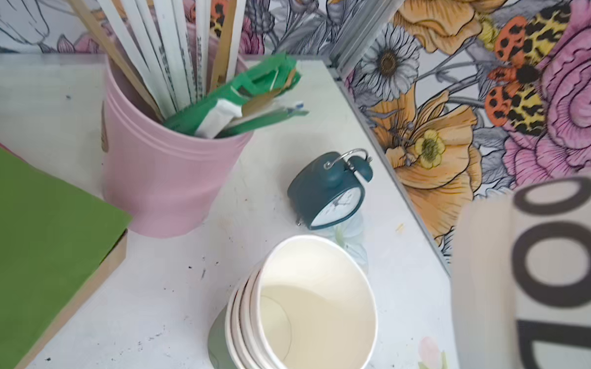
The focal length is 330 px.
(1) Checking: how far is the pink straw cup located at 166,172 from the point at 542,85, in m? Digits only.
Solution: 0.489
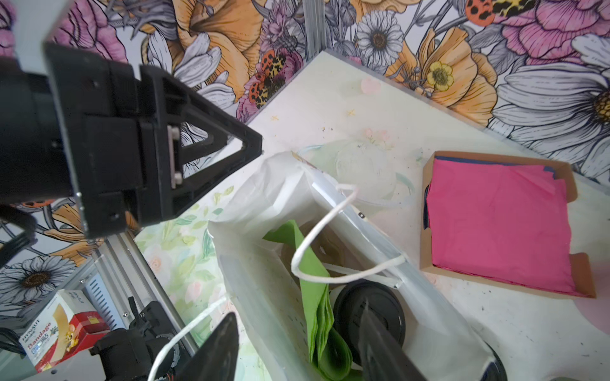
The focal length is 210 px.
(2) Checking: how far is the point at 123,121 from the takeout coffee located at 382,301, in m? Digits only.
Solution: 0.272
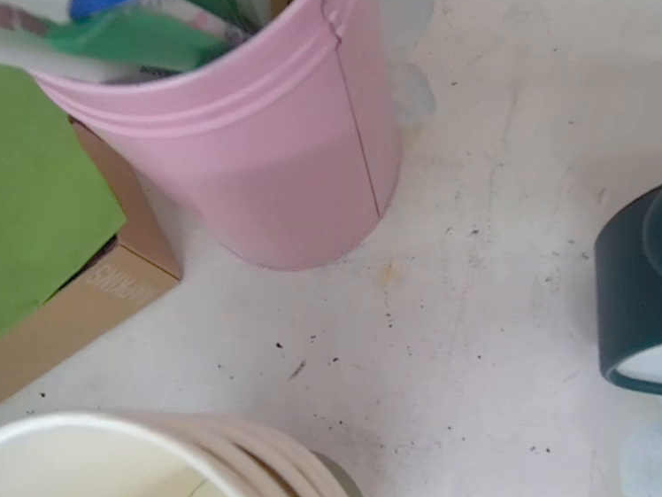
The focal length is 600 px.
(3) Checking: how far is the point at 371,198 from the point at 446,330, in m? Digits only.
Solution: 0.065
